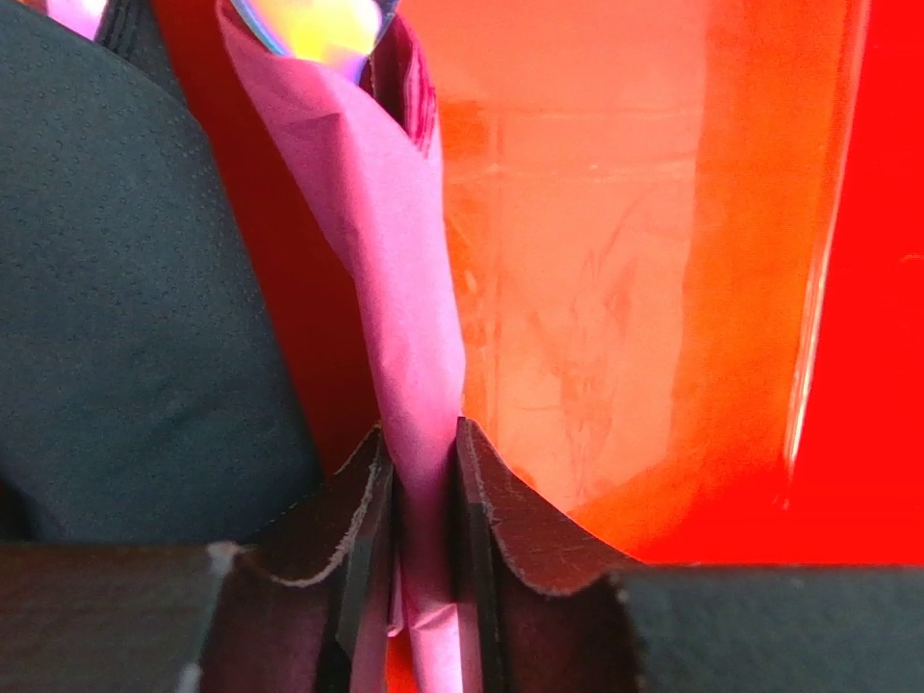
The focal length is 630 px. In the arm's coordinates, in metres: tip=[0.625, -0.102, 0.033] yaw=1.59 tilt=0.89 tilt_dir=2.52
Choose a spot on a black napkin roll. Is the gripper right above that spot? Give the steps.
Black napkin roll: at (22, 260)
Spot straight below the gripper: (402, 421)
Error right in the image ~ -0.078 m
Error up in the image ~ 0.045 m
Image right, in the arm's axes = (cos(yaw), sin(yaw)) = (cos(1.59), sin(1.59)) = (-0.019, 1.000)
Image up, in the arm's axes = (-sin(yaw), cos(yaw)) = (-1.000, -0.019)
Move = error right * image right + error up * image up = -0.078 * (-0.019, 1.000) + 0.045 * (-1.000, -0.019) = (-0.044, -0.079) m
New position = tip + move = (0.625, -0.102) + (-0.044, -0.079) = (0.581, -0.181) m
Distance to move = sqrt((-0.044)**2 + (-0.079)**2) = 0.090 m
Lined up (within 0.02 m)? 0.090 >= 0.02, so no
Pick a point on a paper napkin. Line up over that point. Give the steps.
Paper napkin: at (383, 231)
Spot straight below the gripper: (402, 421)
Error right in the image ~ -0.028 m
Error up in the image ~ 0.048 m
Image right, in the arm's axes = (cos(yaw), sin(yaw)) = (cos(1.59), sin(1.59)) = (-0.019, 1.000)
Image up, in the arm's axes = (-sin(yaw), cos(yaw)) = (-1.000, -0.019)
Move = error right * image right + error up * image up = -0.028 * (-0.019, 1.000) + 0.048 * (-1.000, -0.019) = (-0.047, -0.029) m
New position = tip + move = (0.625, -0.102) + (-0.047, -0.029) = (0.578, -0.131) m
Distance to move = sqrt((-0.047)**2 + (-0.029)**2) = 0.055 m
Lined up already (within 0.02 m)? 0.055 >= 0.02, so no
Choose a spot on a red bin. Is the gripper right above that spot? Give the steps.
Red bin: at (904, 289)
Spot straight below the gripper: (402, 421)
Error right in the image ~ 0.232 m
Error up in the image ~ 0.024 m
Image right, in the arm's axes = (cos(yaw), sin(yaw)) = (cos(1.59), sin(1.59)) = (-0.019, 1.000)
Image up, in the arm's axes = (-sin(yaw), cos(yaw)) = (-1.000, -0.019)
Move = error right * image right + error up * image up = 0.232 * (-0.019, 1.000) + 0.024 * (-1.000, -0.019) = (-0.028, 0.232) m
New position = tip + move = (0.625, -0.102) + (-0.028, 0.232) = (0.597, 0.130) m
Distance to move = sqrt((-0.028)**2 + 0.232**2) = 0.234 m
Lined up (within 0.02 m)? 0.234 >= 0.02, so no
